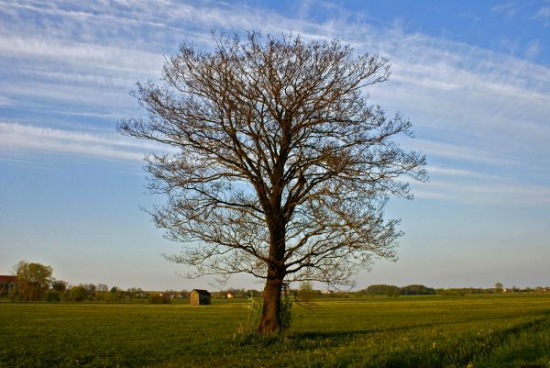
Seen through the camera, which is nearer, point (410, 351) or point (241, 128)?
point (410, 351)

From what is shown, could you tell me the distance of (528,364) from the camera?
879cm

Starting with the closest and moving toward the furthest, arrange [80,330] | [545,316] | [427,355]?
[427,355], [545,316], [80,330]

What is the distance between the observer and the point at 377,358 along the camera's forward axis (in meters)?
11.8

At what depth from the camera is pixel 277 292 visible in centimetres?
1994

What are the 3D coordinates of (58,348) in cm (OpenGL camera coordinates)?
(-989, -748, -2442)

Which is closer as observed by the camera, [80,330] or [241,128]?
[241,128]

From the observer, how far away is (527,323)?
21.6m

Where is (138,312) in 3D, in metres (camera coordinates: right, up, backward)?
(-19.51, -18.39, -76.75)

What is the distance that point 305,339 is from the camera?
19.2m

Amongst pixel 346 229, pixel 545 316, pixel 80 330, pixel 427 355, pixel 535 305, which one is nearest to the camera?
pixel 427 355

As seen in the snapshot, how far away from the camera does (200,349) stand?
2019 centimetres

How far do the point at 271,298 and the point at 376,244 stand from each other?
175 inches

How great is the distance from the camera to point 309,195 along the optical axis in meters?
19.0

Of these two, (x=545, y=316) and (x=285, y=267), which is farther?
(x=545, y=316)

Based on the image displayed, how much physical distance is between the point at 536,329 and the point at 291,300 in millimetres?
8509

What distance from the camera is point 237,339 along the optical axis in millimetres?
19906

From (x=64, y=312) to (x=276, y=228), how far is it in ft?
213

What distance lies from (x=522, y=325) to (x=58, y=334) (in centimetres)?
2700

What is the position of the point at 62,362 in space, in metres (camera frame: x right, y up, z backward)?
(-7.53, -6.31, -19.00)

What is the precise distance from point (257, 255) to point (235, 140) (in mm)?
4187

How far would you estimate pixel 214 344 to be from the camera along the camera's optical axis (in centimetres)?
2083

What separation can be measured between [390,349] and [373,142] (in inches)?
334
